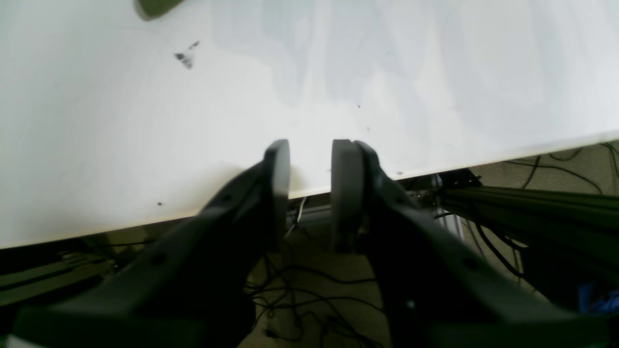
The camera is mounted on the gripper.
Roughly how far is the point at 263,84 from the point at 611,297 in the actual scene (cm)? Digits only.
30.6
What depth would a depth sensor at the camera report for the point at 433,195 (cm)? Digits only.
70.9
distance the point at 303,179 and the point at 27,113
Report lengths in cm. Digits only.
22.3
camera to the point at 263,84 longer than camera to the point at 611,297?
No
Verify: the point at 300,333 has smaller depth from the camera than the point at 27,113.
No
Depth estimate for the point at 509,217, please. Report lengths in cm. Digits only.
35.2
how far the point at 509,217 from the point at 300,333
Report lengths in cm. Digits only.
82.4
